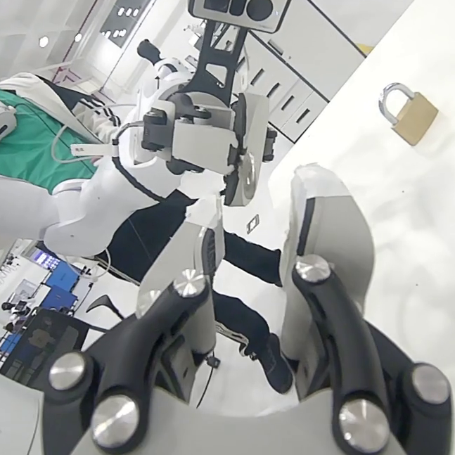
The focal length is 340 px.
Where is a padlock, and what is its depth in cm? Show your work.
Position in the image: (416, 116)
Edge pixels: (392, 126), (420, 93)
Apparent size = √((420 - 392)² + (126 - 93)²) = 43 px
Physical size ≈ 4.4 cm
Depth = focal length × physical size / apparent size = 340 × 4.4 / 43 = 34.8 cm
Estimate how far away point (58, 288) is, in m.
4.215
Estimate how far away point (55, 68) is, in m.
6.069
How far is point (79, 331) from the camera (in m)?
2.321
